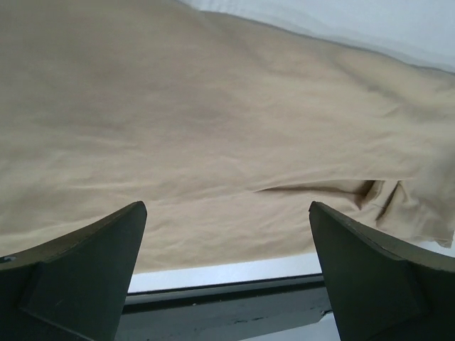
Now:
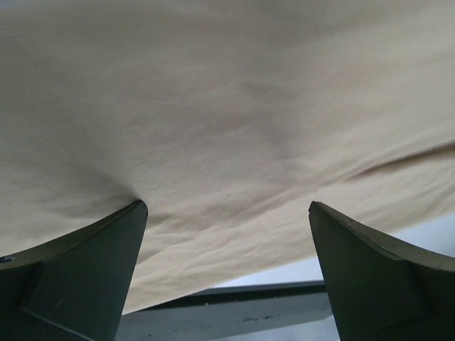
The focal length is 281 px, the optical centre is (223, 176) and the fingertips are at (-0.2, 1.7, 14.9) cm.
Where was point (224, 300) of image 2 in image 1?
[210, 300]
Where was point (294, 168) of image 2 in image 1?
[230, 169]
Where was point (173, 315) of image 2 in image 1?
[166, 316]
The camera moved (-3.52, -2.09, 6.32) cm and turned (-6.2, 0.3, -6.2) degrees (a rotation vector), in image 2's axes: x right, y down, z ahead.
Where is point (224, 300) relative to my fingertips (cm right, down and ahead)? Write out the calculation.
Same point in image 1: (210, 300)
Lens distortion: small
With the camera's turn undone = (210, 300) rotated by (6.2, -0.3, 6.2) degrees = (198, 263)
Disparity in y = 263 - 300 = -37 px
Pixels from centre = 263 - 176 = 87 px
Depth = (focal length * move down - pixels from centre * move ahead) / disparity = (281 * (-2.09) - 87 * 6.32) / (-37) = (-587.29 - 549.84) / (-37) = -1137.13 / (-37) = 30.7 cm
Right of the camera = (x - centre x) * depth / focal length = (224 - 223) * 30.7 / 281 = 0.1 cm
Down from the camera = (y - centre y) * depth / focal length = (300 - 176) * 30.7 / 281 = 13.5 cm
From the fingertips = (right, down, depth) - fingertips = (0.1, 13.5, 30.7) - (-0.2, 1.7, 14.9) = (0.3, 11.8, 15.8) cm
Would the fingertips close on that exact spot? no
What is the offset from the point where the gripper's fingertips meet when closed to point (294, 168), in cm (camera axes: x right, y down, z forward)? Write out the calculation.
Same point in image 1: (230, 169)
Lens distortion: small
With the camera's turn undone = (230, 169) rotated by (6.2, -0.3, 6.2) degrees = (231, 139)
Disparity in x = 231 - 294 = -63 px
Pixels from centre = 231 - 223 = 8 px
Depth = (focal length * move right - pixels from centre * move ahead) / disparity = (281 * (-3.52) - 8 * 6.32) / (-63) = (-989.12 - 50.56) / (-63) = -1039.68 / (-63) = 16.5 cm
Right of the camera = (x - centre x) * depth / focal length = (294 - 223) * 16.5 / 281 = 4.2 cm
Down from the camera = (y - centre y) * depth / focal length = (168 - 176) * 16.5 / 281 = -0.5 cm
From the fingertips = (right, down, depth) - fingertips = (4.2, -0.5, 16.5) - (-0.2, 1.7, 14.9) = (4.4, -2.2, 1.6) cm
Would the fingertips close on that exact spot? no
